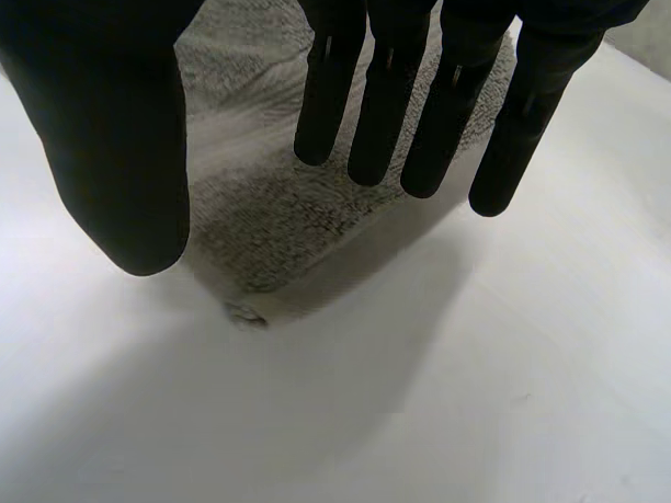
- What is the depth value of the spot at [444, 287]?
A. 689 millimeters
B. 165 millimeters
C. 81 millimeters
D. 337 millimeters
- B
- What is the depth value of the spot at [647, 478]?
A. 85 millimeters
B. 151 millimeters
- B
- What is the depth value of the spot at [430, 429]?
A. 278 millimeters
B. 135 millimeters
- B
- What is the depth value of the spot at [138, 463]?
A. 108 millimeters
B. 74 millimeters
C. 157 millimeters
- A
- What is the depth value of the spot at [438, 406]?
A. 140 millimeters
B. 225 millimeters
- A
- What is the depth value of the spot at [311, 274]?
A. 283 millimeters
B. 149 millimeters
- B
